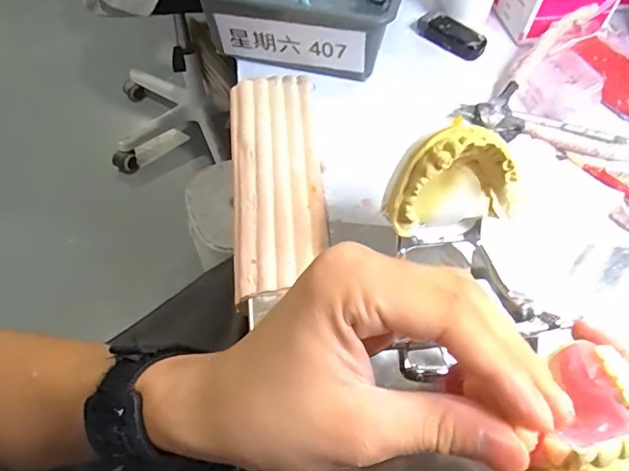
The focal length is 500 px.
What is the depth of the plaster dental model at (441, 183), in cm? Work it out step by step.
Edge pixels: (390, 178), (519, 178)
True size: about 6.5 cm
Apparent size = 519 - 390 = 129 px
Distance from the camera = focal length * true size / apparent size = 500 * 6.5 / 129 = 25.2 cm
